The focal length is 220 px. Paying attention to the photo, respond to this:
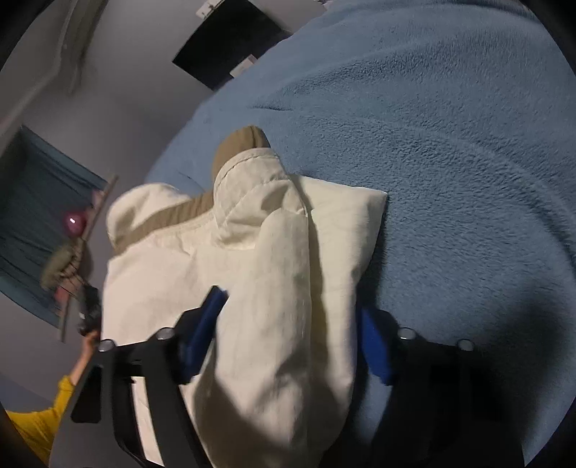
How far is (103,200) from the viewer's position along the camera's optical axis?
150.8 cm

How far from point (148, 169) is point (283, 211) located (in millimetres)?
2343

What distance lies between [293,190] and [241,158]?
0.039m

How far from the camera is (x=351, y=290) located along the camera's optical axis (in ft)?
0.304

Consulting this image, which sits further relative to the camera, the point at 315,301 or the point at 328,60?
the point at 328,60

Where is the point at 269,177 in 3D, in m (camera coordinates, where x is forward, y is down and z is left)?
(0.123, -0.033, 0.010)

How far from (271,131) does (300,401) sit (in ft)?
0.834

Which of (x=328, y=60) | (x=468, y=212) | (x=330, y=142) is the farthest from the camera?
(x=328, y=60)

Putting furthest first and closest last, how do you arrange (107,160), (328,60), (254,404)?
(107,160), (328,60), (254,404)

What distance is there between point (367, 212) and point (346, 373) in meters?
0.075

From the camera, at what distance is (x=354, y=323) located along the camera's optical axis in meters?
0.088

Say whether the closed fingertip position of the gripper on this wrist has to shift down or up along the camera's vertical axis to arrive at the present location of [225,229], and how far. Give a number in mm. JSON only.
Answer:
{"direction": "up", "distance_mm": 40}

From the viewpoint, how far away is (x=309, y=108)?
0.208m

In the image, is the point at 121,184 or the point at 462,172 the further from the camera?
the point at 121,184

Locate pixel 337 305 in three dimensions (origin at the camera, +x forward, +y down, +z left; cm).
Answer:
(9.2, 3.0, -2.1)

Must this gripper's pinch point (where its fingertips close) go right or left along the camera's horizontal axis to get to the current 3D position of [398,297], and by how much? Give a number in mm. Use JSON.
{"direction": "right", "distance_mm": 55}

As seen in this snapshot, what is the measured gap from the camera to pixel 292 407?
2.62 inches

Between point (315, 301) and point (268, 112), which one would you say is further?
point (268, 112)

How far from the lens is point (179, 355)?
6.8 centimetres

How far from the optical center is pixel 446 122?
101 millimetres

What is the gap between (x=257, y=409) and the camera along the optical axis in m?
0.064

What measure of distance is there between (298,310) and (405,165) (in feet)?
0.341

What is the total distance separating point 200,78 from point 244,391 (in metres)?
1.814

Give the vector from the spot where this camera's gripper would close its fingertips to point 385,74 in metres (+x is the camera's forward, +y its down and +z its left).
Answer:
(0.016, -0.178, -0.086)

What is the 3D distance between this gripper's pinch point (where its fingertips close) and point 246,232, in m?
0.046

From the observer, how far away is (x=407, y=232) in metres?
0.107

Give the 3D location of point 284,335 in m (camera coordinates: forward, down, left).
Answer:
(0.078, 0.038, 0.001)
